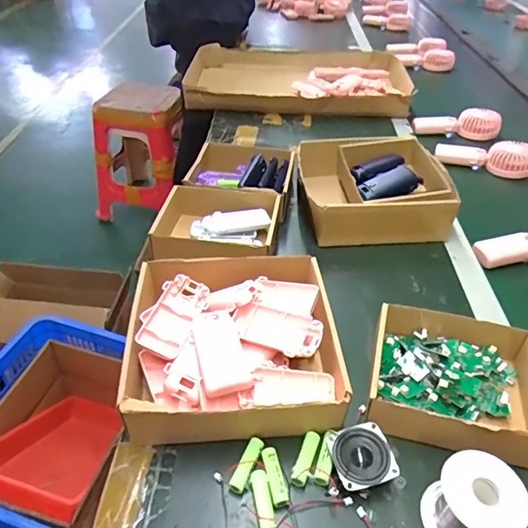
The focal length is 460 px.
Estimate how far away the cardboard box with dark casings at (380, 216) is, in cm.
74.2
